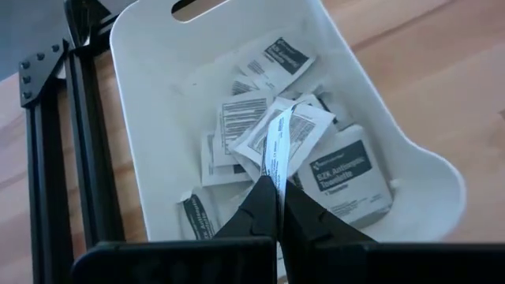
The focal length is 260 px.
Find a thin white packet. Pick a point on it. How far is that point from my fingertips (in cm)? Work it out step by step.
Where the fingertips would meet: pixel (278, 189), depth: about 11.0 cm
Thin white packet: pixel (274, 66), depth: about 21.1 cm
Ahead = object depth - fingertip depth = 21.1 - 11.0 = 10.1 cm
Right of the fingertips: about 0.6 cm
Down from the fingertips: about -8.3 cm
Straight-line distance = sqrt(ahead^2 + right^2 + down^2) = sqrt(10.1^2 + 0.6^2 + (-8.3)^2) = 13.1 cm
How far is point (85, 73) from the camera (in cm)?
26.3
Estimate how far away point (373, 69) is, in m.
0.20
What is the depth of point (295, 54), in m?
0.21
